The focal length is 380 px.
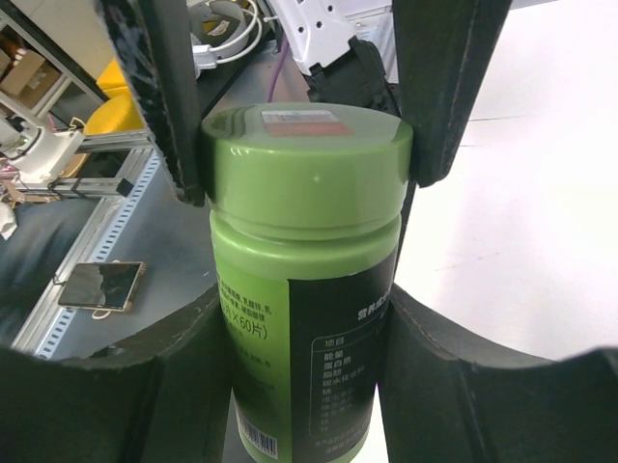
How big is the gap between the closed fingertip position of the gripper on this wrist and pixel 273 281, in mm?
65

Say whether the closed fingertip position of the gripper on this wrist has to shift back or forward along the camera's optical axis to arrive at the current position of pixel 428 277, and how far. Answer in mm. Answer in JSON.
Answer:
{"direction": "forward", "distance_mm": 242}

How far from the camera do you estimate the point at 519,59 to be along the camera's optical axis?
48.1cm

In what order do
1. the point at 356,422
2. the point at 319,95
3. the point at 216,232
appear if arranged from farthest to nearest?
the point at 319,95 → the point at 356,422 → the point at 216,232

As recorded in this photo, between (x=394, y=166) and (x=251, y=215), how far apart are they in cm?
3.2

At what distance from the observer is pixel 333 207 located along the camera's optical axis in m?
0.08

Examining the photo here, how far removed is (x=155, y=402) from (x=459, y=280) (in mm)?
358

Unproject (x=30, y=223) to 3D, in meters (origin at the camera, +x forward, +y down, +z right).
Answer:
(0.845, -0.030, -0.634)

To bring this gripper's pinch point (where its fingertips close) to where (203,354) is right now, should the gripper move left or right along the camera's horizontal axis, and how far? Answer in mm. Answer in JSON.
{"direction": "left", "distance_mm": 25}

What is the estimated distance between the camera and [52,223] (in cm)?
79.9

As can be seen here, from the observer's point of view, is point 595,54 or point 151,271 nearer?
point 595,54

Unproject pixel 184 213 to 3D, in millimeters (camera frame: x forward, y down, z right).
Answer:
(611, -37, -203)

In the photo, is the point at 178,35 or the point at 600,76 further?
the point at 600,76

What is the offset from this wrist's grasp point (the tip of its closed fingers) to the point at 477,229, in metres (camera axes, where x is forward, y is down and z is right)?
(0.244, -0.025, 0.177)

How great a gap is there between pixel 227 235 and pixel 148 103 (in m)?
0.03

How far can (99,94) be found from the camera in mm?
2226

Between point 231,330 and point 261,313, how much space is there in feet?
0.06

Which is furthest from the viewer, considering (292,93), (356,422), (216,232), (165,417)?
(292,93)

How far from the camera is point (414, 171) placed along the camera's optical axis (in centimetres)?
9.1

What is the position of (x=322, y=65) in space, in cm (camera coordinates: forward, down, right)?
(38.4, -17.5, 1.2)

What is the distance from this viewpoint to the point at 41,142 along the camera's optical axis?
2.598ft

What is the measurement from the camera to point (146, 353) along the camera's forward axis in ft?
0.24

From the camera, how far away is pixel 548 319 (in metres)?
0.33

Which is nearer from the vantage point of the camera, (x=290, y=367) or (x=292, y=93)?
(x=290, y=367)

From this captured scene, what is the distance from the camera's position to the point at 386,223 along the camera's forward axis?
8.7 centimetres

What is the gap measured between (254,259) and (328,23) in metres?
0.35

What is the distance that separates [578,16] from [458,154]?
0.25 meters
